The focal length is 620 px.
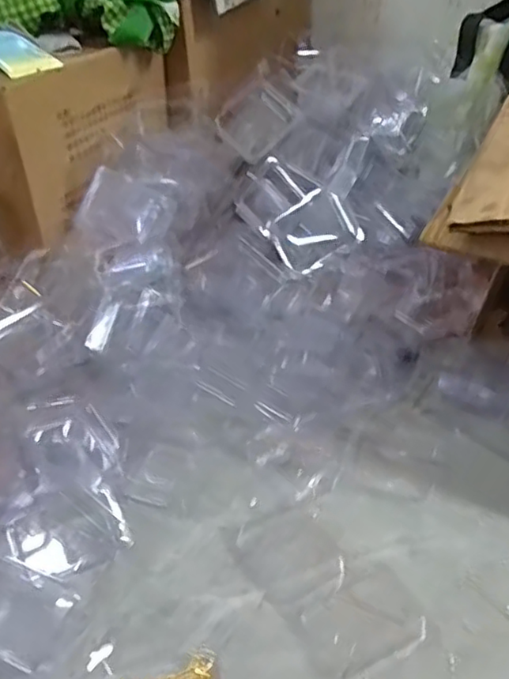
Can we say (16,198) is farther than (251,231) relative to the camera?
No

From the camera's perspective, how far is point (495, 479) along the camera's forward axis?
21.50 inches

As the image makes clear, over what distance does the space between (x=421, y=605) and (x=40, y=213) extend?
51.1cm

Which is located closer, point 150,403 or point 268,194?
point 150,403

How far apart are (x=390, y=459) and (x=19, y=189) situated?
451mm

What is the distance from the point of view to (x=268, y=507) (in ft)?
1.716

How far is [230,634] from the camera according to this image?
42.7 centimetres

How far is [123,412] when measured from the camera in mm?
580

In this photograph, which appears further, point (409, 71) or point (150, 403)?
point (409, 71)

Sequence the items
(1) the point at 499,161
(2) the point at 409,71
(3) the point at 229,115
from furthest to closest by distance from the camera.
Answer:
(2) the point at 409,71 → (3) the point at 229,115 → (1) the point at 499,161

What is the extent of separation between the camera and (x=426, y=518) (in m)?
0.511

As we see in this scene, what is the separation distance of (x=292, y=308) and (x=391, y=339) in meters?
0.115

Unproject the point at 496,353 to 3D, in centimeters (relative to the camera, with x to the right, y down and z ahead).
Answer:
(26.5, 1.6, 67.5)

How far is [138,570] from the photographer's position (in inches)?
18.57

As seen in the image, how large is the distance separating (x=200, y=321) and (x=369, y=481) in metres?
0.232

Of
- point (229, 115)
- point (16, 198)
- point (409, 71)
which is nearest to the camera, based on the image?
point (16, 198)

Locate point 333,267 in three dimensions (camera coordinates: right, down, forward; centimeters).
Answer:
(8.8, -7.8, 69.5)

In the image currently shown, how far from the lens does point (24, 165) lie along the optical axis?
0.615m

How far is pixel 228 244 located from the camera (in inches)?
29.97

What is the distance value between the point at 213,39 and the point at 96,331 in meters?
0.425

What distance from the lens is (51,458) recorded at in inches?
20.70

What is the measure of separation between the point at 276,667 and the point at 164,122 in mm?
679

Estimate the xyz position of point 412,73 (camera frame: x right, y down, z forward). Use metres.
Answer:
(0.218, -0.363, 0.879)
